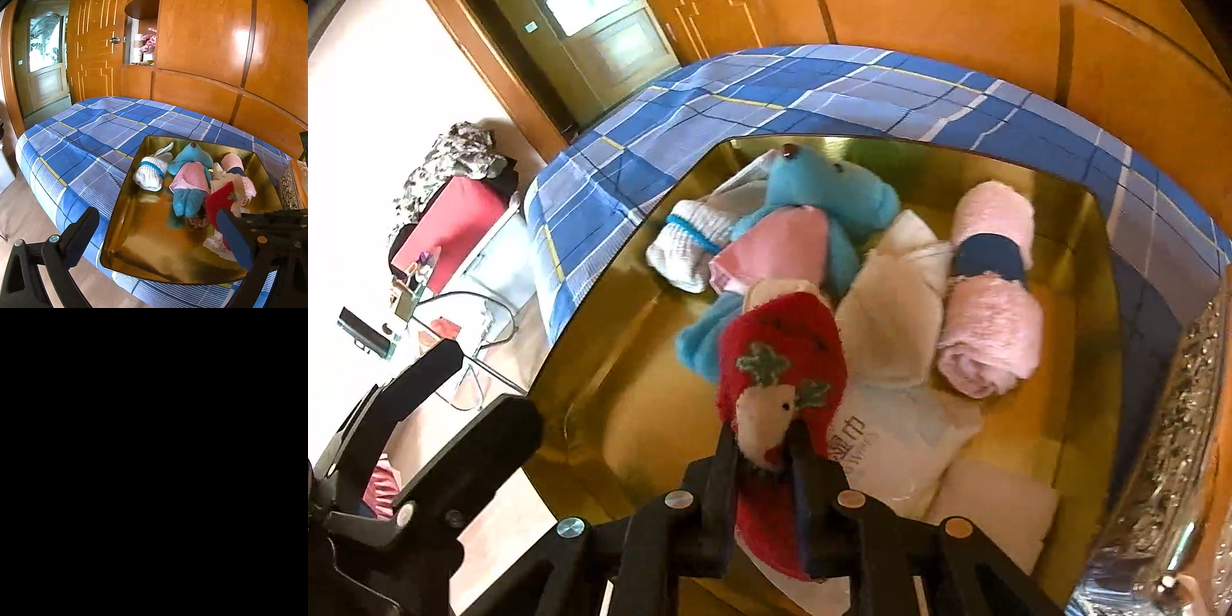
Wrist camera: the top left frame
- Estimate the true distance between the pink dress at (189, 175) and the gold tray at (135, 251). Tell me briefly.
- I get 0.147 m.
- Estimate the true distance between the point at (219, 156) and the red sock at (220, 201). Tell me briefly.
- I get 0.182 m.
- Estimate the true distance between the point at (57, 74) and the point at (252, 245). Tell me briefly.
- I get 3.728 m.
